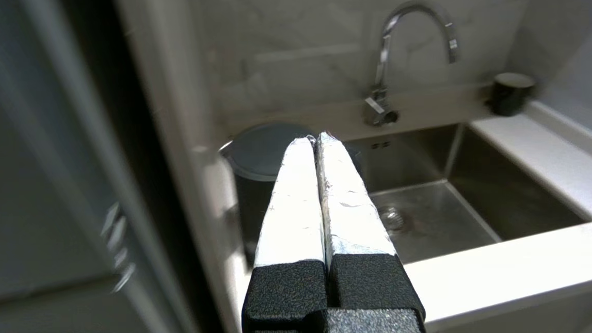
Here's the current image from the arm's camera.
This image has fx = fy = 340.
Tell me the distance from the camera to point (496, 232).
~898mm
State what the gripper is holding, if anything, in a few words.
Nothing; its fingers look closed together.
camera to point (427, 101) distance pls
~992mm
The sink at (475, 203) or point (239, 61): which one is farther away from the camera?
the sink at (475, 203)
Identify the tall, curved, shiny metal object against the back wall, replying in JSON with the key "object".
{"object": "faucet"}
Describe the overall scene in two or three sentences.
A wrist or gripper camera looks over a pale kitchen counter with a stainless steel sink set into it and a curved metal faucet behind. A dark round-topped object stands to the left of the sink, and a small dark cup-like container sits at the back right. The gripper's white and black fingers fill the middle foreground, and a blurry grey surface is on the left.
